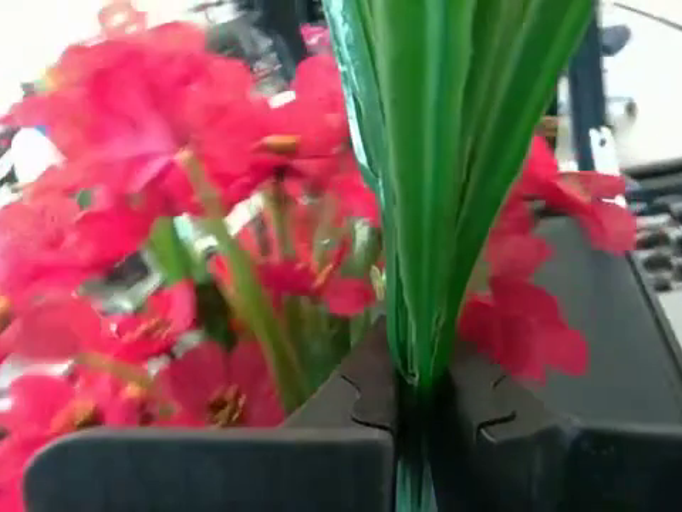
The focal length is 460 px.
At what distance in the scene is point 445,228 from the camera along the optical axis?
0.248 feet

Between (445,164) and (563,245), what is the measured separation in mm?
559

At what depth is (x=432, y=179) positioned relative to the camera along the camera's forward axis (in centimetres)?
7.3

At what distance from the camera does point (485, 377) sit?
7.2 cm

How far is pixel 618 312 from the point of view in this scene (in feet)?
1.435

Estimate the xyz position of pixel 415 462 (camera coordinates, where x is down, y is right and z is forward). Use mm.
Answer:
(39, 14, 85)

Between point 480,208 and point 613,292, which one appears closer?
point 480,208

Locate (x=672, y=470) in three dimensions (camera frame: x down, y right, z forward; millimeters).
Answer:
(17, 26, 34)

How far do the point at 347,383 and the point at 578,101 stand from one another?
1.982 ft

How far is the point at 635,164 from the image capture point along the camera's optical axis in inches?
25.28

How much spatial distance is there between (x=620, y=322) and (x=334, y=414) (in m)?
0.455

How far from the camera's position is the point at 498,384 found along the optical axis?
0.069 meters

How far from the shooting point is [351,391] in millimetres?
68

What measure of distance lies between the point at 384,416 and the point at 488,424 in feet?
0.045

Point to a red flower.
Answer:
(318, 117)

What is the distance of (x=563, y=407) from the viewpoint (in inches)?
14.53

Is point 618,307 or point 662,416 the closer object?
point 662,416

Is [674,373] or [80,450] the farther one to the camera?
[674,373]
